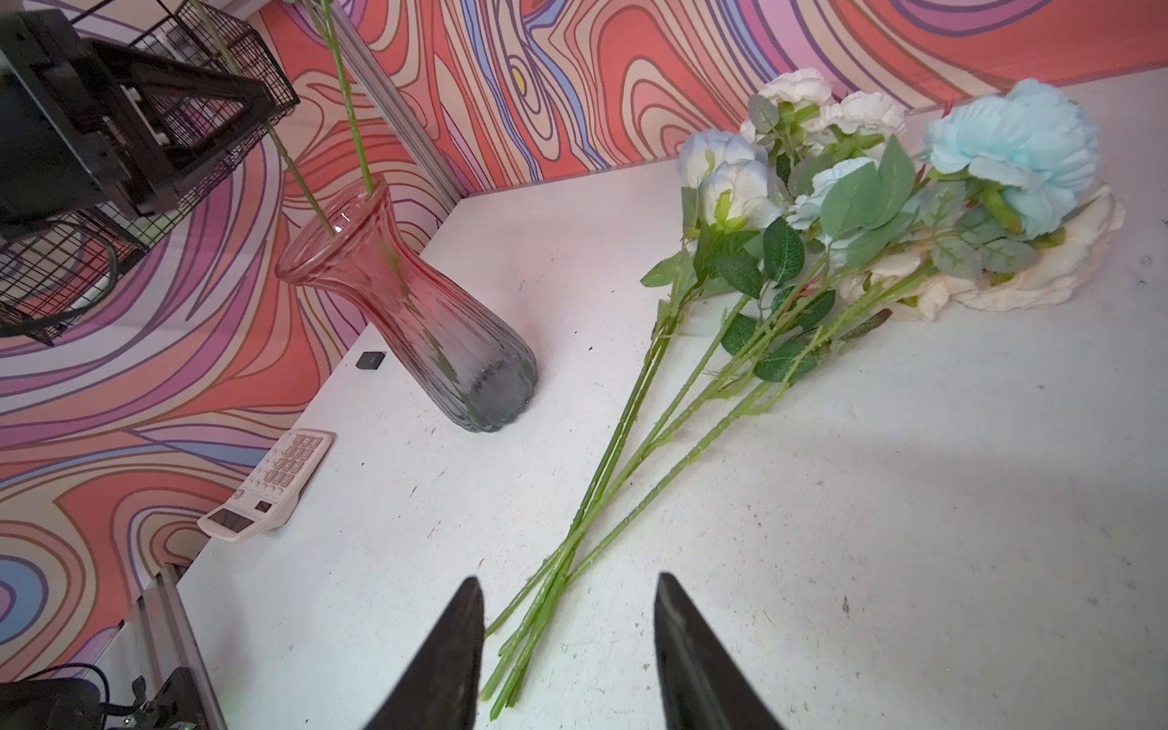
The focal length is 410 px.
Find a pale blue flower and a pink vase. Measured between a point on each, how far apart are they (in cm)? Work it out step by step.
Pale blue flower: at (1024, 138), depth ≈ 19.7 cm
Pink vase: at (464, 356), depth ≈ 34.6 cm
Gap in the image plane ≈ 31.9 cm
Depth gap = 34.6 - 19.7 = 14.9 cm
Distance = sqrt(gap in the image plane^2 + depth gap^2) = sqrt(31.9^2 + 14.9^2) = 35.2 cm
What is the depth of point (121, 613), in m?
0.546
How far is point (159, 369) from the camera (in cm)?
55.0
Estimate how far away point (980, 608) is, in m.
0.190
